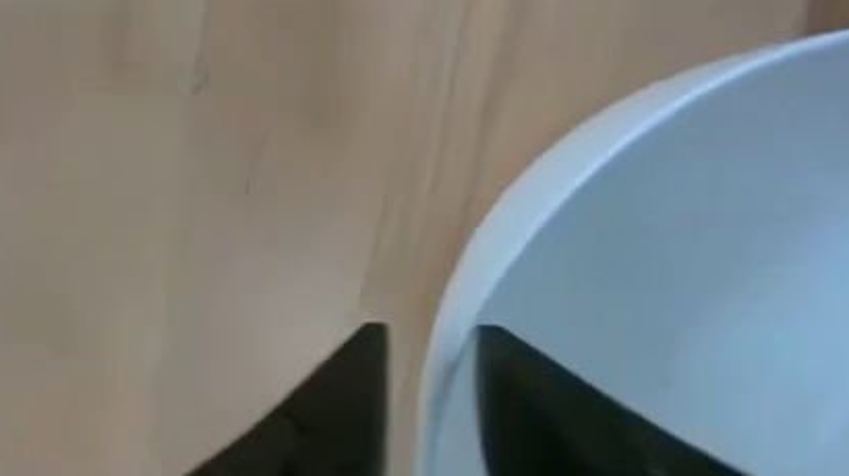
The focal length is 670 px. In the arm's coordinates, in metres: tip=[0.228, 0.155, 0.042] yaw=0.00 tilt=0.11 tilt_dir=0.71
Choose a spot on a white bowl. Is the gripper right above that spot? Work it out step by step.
White bowl: pixel (756, 253)
Where the gripper would land: (404, 259)
Gap right in the picture ≈ 0.074 m
Gap up in the picture ≈ 0.006 m
Picture right, in the arm's axes = (cos(yaw), sin(yaw)) = (cos(0.00), sin(0.00)) = (1.000, 0.000)
Picture up, in the arm's axes = (-sin(yaw), cos(yaw)) = (0.000, 1.000)
Move = gap right · picture right + gap up · picture up = 0.074 · (1.000, 0.000) + 0.006 · (0.000, 1.000) = (0.074, 0.006) m
Target = tip + move = (0.228, 0.155) + (0.074, 0.006) = (0.302, 0.161) m
Distance to move = √(0.074² + 0.006²) = 0.074 m
Lined up (within 0.02 m)? 0.074 ≥ 0.02, so no
